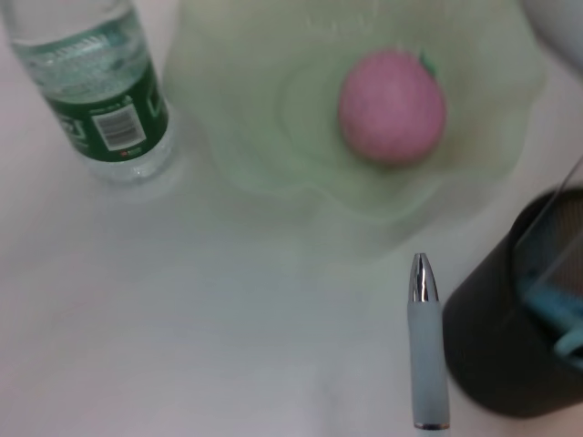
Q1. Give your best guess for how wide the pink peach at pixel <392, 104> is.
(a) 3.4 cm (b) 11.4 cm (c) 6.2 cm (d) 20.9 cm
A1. (c) 6.2 cm

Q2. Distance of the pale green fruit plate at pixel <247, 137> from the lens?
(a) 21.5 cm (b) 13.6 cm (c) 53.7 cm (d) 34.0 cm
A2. (d) 34.0 cm

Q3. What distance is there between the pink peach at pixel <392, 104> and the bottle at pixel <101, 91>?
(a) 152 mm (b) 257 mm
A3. (a) 152 mm

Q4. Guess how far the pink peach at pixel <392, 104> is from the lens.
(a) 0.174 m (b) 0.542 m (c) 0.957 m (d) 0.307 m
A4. (d) 0.307 m

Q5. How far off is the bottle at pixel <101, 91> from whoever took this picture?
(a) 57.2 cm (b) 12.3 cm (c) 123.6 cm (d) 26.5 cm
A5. (d) 26.5 cm

